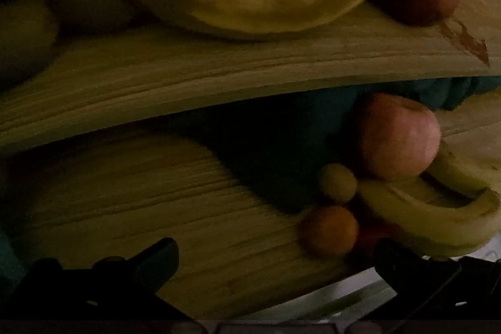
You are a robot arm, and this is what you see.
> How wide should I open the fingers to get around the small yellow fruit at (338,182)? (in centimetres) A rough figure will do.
3 cm
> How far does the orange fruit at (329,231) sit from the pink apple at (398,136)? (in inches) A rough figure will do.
3 in
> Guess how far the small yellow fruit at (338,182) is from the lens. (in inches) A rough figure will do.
7 in
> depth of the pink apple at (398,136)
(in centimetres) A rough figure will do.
17 cm
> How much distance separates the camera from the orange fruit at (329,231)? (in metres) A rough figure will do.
0.17 m
